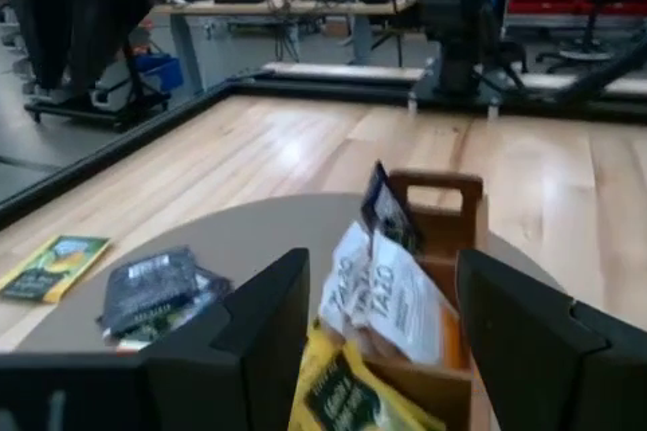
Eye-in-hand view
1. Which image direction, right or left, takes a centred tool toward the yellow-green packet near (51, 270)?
left
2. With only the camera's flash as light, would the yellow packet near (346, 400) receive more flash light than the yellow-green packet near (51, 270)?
yes
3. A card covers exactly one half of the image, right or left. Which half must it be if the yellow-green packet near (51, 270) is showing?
right
